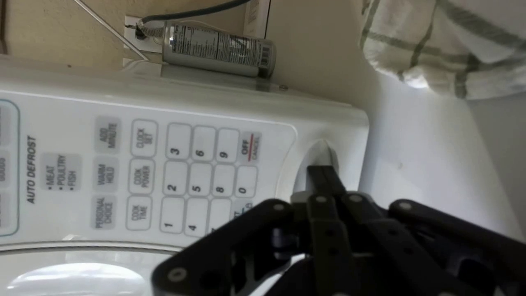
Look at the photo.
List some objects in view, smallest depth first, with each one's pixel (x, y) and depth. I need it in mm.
- white checkered cloth: [471, 49]; 114 mm
- white microwave: [104, 177]; 145 mm
- silver spray can: [185, 44]; 434 mm
- white electrical outlet: [153, 45]; 695 mm

